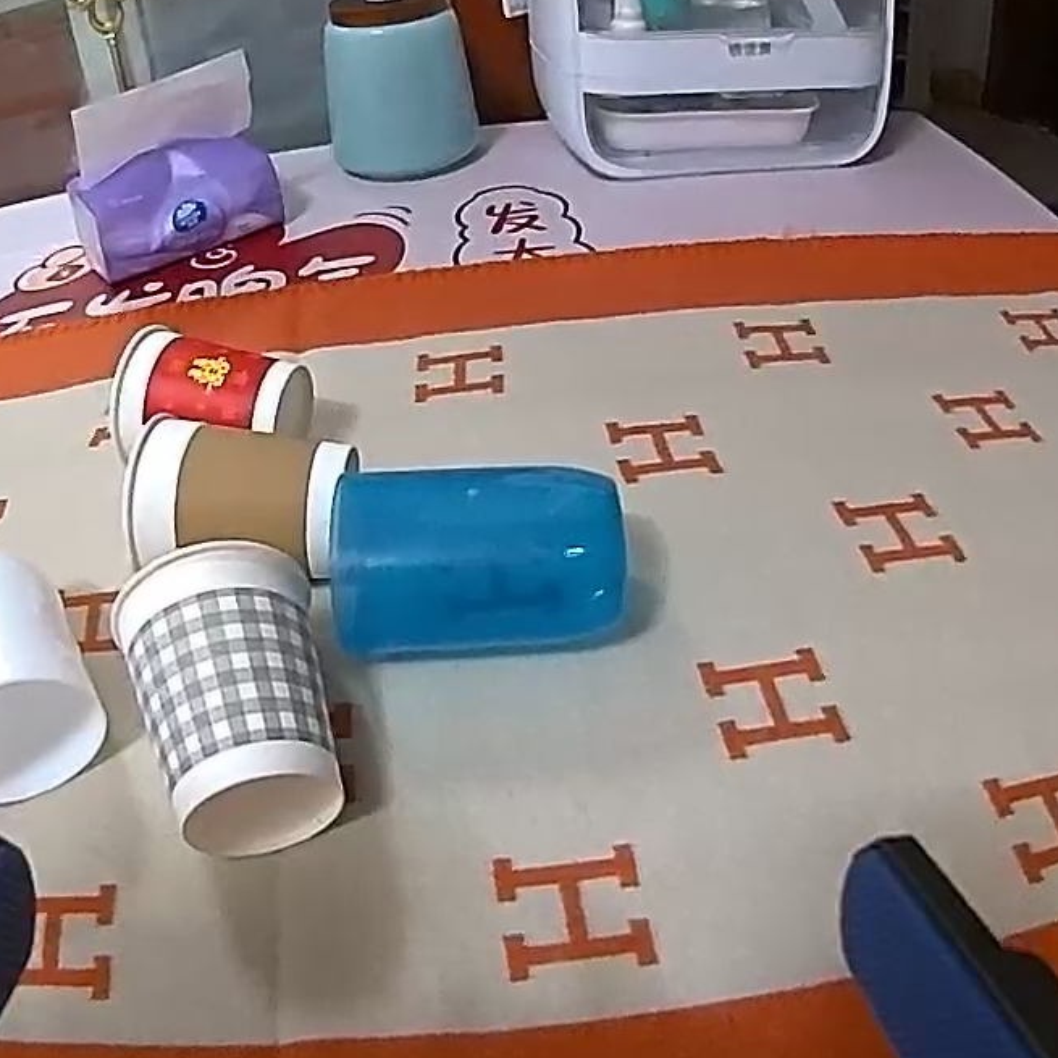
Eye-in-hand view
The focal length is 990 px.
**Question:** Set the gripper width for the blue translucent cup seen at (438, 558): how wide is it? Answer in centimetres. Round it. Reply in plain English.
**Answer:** 7 centimeters, roughly.

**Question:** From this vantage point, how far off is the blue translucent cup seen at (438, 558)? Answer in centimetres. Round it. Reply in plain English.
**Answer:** About 34 centimeters from the camera.

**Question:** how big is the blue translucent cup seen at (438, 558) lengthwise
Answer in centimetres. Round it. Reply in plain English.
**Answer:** It comes to about 10 centimeters.

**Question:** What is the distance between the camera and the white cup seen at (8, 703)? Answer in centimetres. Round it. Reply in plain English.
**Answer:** I'd say 31 centimeters.

